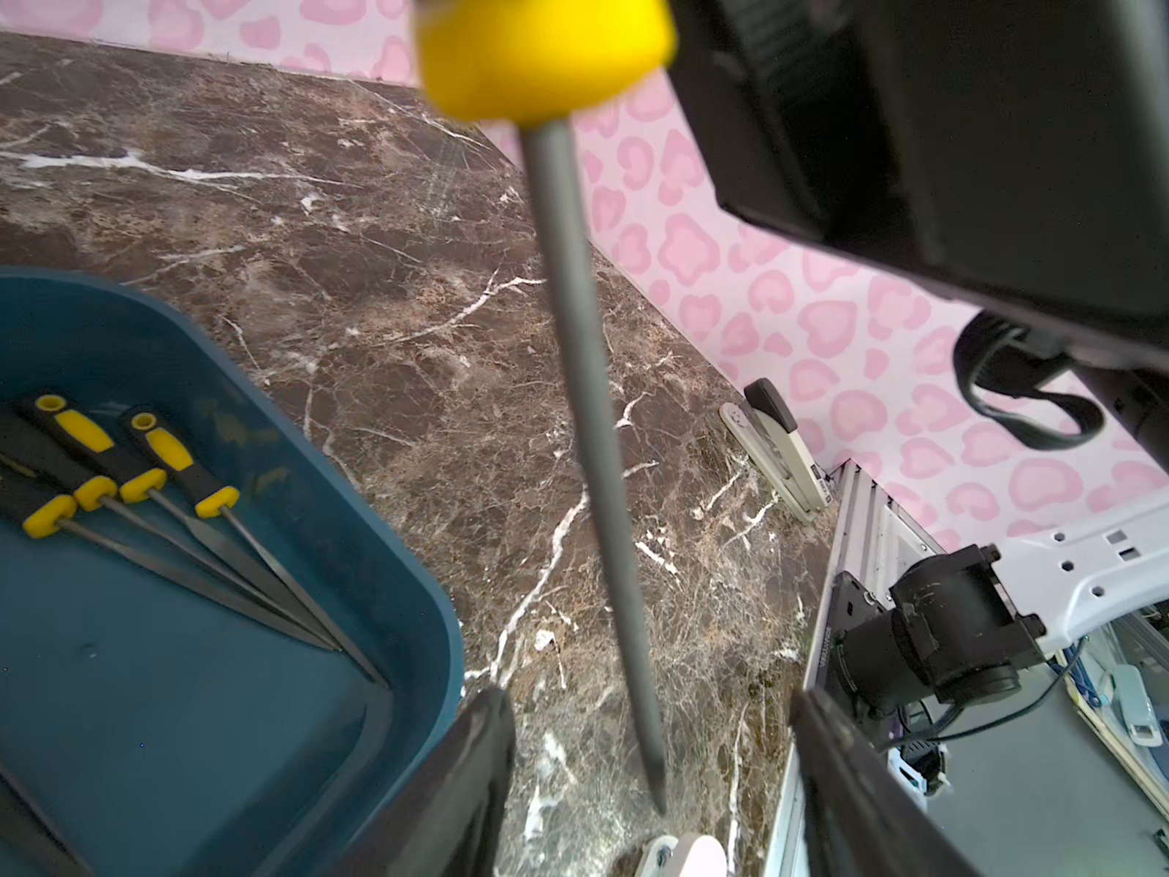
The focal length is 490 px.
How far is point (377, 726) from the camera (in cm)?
22.1
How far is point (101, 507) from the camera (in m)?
0.21
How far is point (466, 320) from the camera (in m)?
0.42
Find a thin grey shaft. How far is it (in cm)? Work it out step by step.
Location: (275, 564)
Endpoints: (222, 508), (386, 688)
Span in the image = √((386 - 222)² + (688 - 508)²) = 244 px
Real span ≈ 11.3 cm
Distance = focal length · real span / span in the image = 490 · 11.3 / 244 = 22.7 cm
